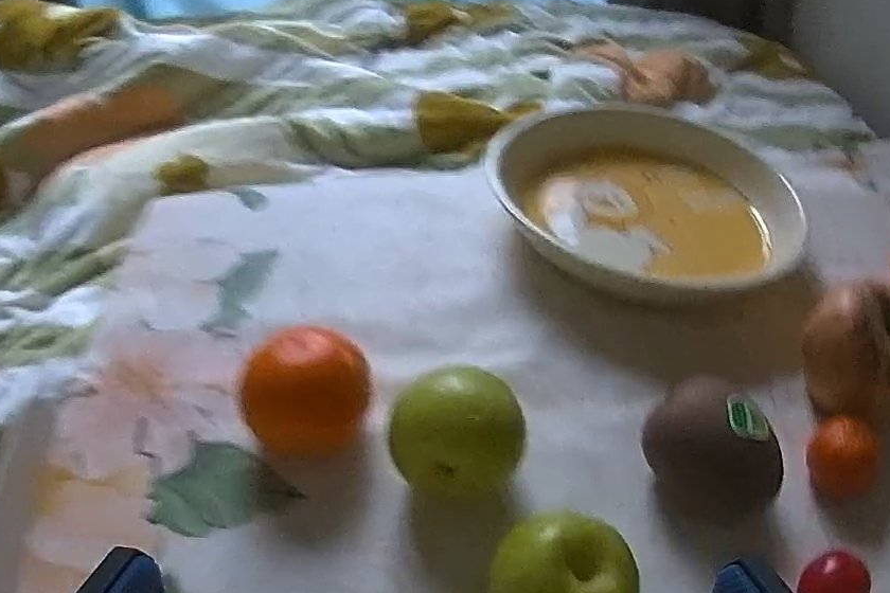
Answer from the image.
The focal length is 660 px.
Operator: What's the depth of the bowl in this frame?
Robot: Relative to the camera, the bowl sits at a depth of 417 mm.
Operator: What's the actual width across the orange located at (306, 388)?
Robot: Width-wise, the orange located at (306, 388) comes in at 54 mm.
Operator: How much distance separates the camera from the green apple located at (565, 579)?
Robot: From the viewpoint of this photo, the green apple located at (565, 579) is 194 mm away.
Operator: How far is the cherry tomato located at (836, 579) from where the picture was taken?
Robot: Measured from the camera, the cherry tomato located at (836, 579) is 208 mm away.
